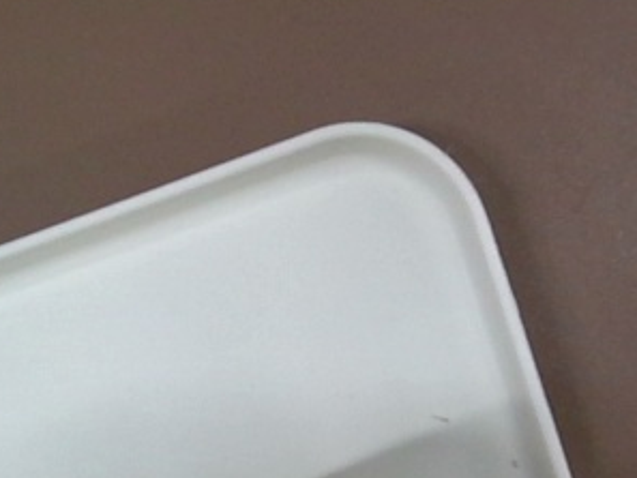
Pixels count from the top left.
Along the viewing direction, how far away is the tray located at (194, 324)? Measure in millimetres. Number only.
227
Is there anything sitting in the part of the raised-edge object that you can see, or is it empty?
Empty, apart from small marks
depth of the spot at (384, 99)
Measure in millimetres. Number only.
223
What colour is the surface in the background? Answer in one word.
Brown
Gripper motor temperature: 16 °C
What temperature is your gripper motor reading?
My gripper motor is reading 16 °C.
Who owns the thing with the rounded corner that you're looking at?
I can't tell who owns it from the photo.
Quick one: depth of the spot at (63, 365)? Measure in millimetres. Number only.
236
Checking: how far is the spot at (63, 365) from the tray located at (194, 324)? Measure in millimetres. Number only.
39
